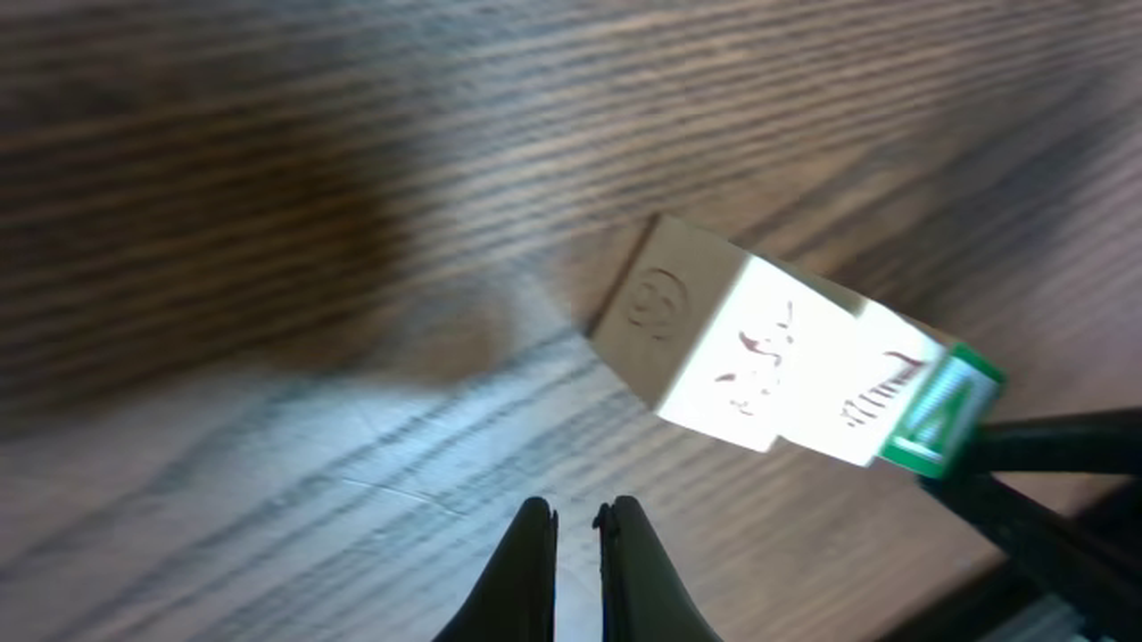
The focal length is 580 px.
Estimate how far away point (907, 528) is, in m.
0.207
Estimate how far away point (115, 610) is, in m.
0.103
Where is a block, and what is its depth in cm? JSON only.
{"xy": [762, 357], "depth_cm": 9.6}
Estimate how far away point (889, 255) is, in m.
0.145
